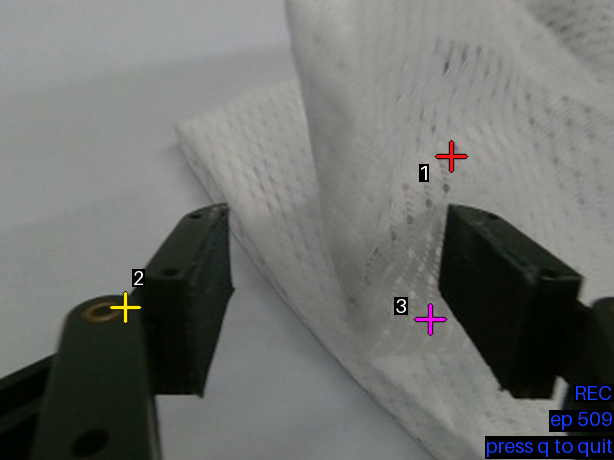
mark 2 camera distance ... 3 inches
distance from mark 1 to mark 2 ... 5 inches
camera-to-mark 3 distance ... 6 inches
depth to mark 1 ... 6 inches
